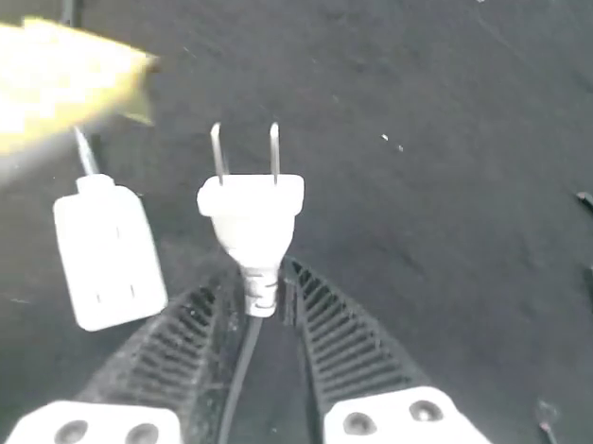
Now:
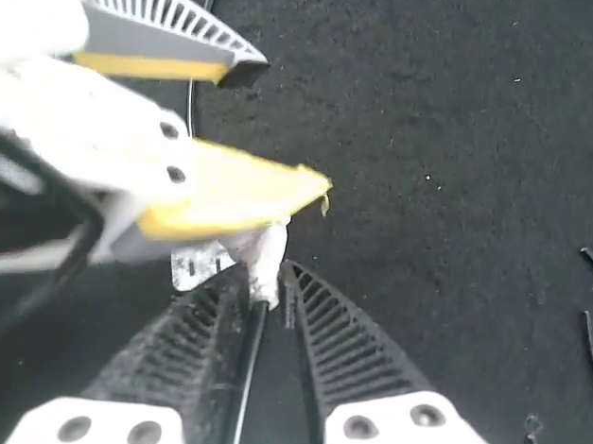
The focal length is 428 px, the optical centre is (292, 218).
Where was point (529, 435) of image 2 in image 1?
[542, 423]
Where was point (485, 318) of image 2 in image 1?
[475, 295]
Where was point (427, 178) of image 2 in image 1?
[384, 137]
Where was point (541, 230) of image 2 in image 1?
[529, 178]
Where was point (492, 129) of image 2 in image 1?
[457, 65]
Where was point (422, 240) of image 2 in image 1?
[387, 213]
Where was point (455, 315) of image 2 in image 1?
[438, 296]
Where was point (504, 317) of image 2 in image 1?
[497, 290]
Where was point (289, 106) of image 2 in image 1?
[200, 71]
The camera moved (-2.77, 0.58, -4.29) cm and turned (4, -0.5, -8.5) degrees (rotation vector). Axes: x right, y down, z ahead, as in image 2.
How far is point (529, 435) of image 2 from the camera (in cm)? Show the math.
In image 1: (542, 423)
Lens distortion: small
Corrected for the turn = (542, 423) rotated by (-4, 0.5, 8.5) degrees = (520, 499)
Parallax in y = 499 − 435 = 64 px
Pixels from centre = 499 − 218 = 281 px
Depth = (focal length × move down − pixels from centre × move ahead) / parallax = (428 × 0.58 − 281 × (-4.29)) / 64 = (248.24 − (-1205.49)) / 64 = 1453.73 / 64 = 22.7 cm
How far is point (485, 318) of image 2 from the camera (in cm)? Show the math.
In image 1: (475, 295)
Lens distortion: small
Corrected for the turn = (475, 295) rotated by (-4, 0.5, 8.5) degrees = (467, 354)
Parallax in y = 354 − 318 = 36 px
Pixels from centre = 354 − 218 = 136 px
Depth = (focal length × move down − pixels from centre × move ahead) / parallax = (428 × 0.58 − 136 × (-4.29)) / 36 = (248.24 − (-583.44)) / 36 = 831.68 / 36 = 23.1 cm
